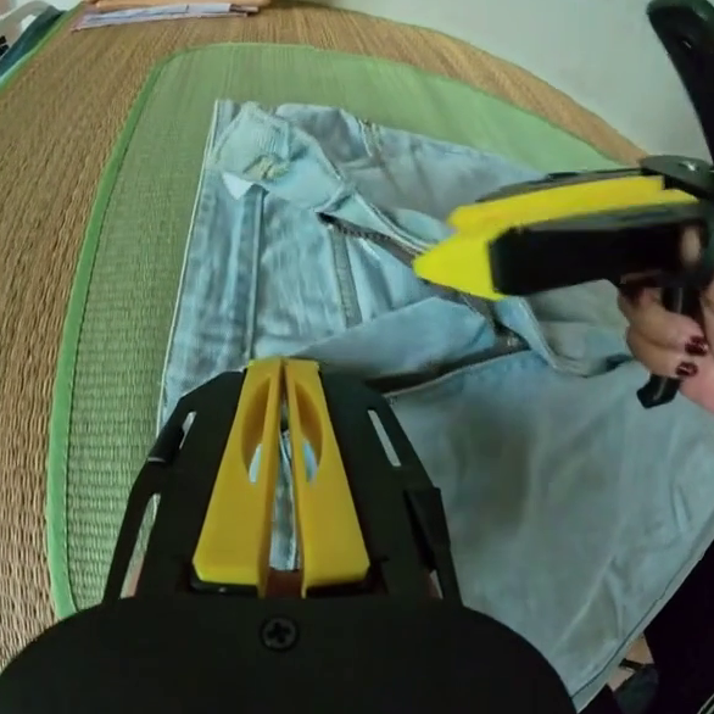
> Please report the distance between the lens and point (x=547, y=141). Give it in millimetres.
roughly 587 mm
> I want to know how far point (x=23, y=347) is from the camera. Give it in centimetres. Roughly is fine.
roughly 18 cm
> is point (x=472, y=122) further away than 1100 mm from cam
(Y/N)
N
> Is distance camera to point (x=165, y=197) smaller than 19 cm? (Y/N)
N
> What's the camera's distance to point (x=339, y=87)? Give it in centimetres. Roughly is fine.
roughly 42 cm
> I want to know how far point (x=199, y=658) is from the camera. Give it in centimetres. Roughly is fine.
roughly 4 cm
